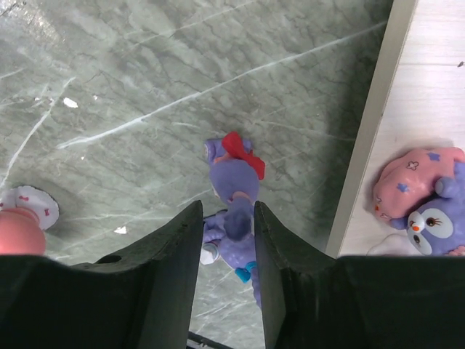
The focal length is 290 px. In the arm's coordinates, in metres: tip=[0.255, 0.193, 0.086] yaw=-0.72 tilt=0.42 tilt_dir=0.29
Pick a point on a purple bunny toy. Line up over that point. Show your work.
Purple bunny toy: pixel (236, 171)
Going straight down, the gripper lands at: (217, 178)
Offset right in the image ≈ 0.011 m
Offset up in the image ≈ 0.002 m
Image right, in the arm's axes = (cos(yaw), sin(yaw)) = (cos(-0.72), sin(-0.72)) = (0.752, -0.659)
Image up, in the arm's axes = (-sin(yaw), cos(yaw)) = (0.659, 0.752)
Move = offset right × image right + offset up × image up = 0.011 × (0.752, -0.659) + 0.002 × (0.659, 0.752) = (0.010, -0.006) m
Goal = tip + move = (0.255, 0.193) + (0.010, -0.006) = (0.265, 0.187) m
Distance to move = √(0.010² + (-0.006)²) = 0.012 m
Lined up before moving (within 0.02 m)? 0.012 < 0.02, so yes
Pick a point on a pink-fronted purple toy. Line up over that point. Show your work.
Pink-fronted purple toy: pixel (407, 181)
Going straight down, the gripper lands at: (217, 178)
Offset right in the image ≈ 0.098 m
Offset up in the image ≈ 0.008 m
Image right, in the arm's axes = (cos(yaw), sin(yaw)) = (cos(-0.72), sin(-0.72)) = (0.752, -0.659)
Image up, in the arm's axes = (-sin(yaw), cos(yaw)) = (0.659, 0.752)
Move = offset right × image right + offset up × image up = 0.098 × (0.752, -0.659) + 0.008 × (0.659, 0.752) = (0.079, -0.059) m
Goal = tip + move = (0.255, 0.193) + (0.079, -0.059) = (0.334, 0.134) m
Distance to move = √(0.079² + (-0.059)²) = 0.099 m
Lined up before moving (within 0.02 m)? 0.099 ≥ 0.02, so no
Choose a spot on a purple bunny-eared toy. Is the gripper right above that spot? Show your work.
Purple bunny-eared toy: pixel (237, 254)
Going straight down, the gripper lands at: (217, 178)
Offset right in the image ≈ 0.011 m
Offset up in the image ≈ -0.065 m
Image right, in the arm's axes = (cos(yaw), sin(yaw)) = (cos(-0.72), sin(-0.72)) = (0.752, -0.659)
Image up, in the arm's axes = (-sin(yaw), cos(yaw)) = (0.659, 0.752)
Move = offset right × image right + offset up × image up = 0.011 × (0.752, -0.659) + (-0.065) × (0.659, 0.752) = (-0.035, -0.056) m
Goal = tip + move = (0.255, 0.193) + (-0.035, -0.056) = (0.220, 0.137) m
Distance to move = √((-0.035)² + (-0.056)²) = 0.066 m
Lined up (within 0.02 m)? 0.066 ≥ 0.02, so no
